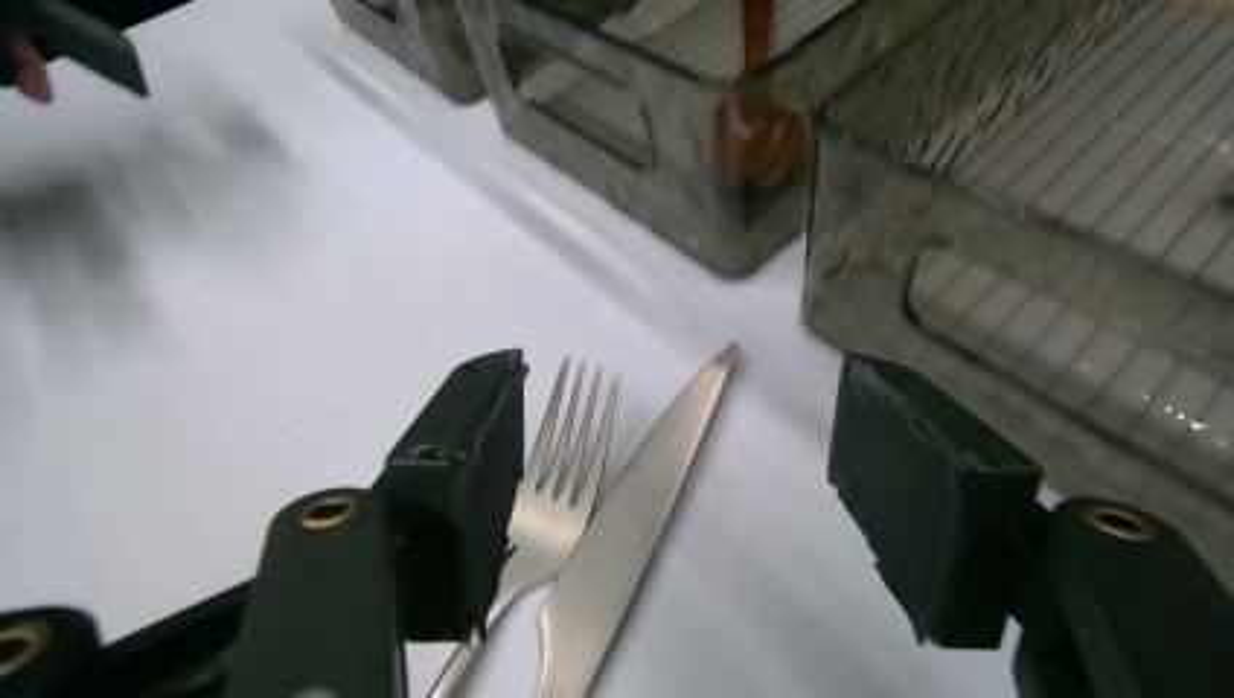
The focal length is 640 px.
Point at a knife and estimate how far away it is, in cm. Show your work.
Position in the image: (592, 588)
Edges: (604, 505), (659, 530)
Apparent size = √((659 - 604)² + (530 - 505)²) = 60 px
Actual size ≈ 1.7 cm
Distance = focal length · actual size / apparent size = 640 · 1.7 / 60 = 18.1 cm
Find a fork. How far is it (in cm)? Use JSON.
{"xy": [554, 501], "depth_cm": 18.2}
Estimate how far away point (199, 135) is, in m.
0.349
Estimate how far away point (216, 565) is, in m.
0.190
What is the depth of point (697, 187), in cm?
19.6
